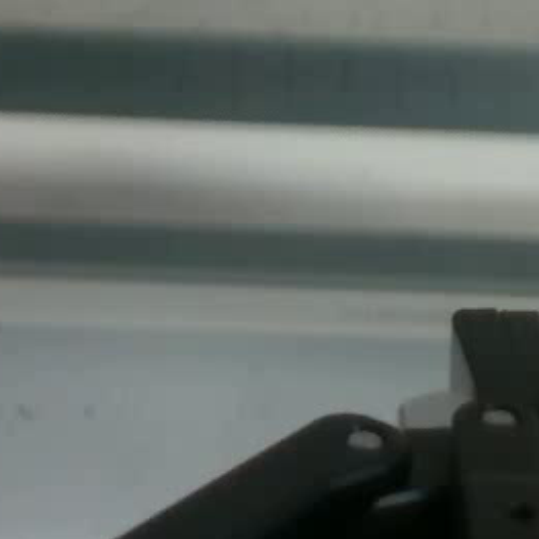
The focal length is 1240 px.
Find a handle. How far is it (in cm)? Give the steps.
Location: (318, 175)
Edge pixels: (311, 230), (315, 127)
Size in pixels = sqrt((315 - 311)^2 + (230 - 127)^2) = 103 px
True size: about 2.1 cm
Depth = focal length * true size / size in pixels = 1240 * 2.1 / 103 = 25.3 cm
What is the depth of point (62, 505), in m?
0.500
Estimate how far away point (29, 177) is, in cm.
24.6
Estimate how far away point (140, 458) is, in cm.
50.8
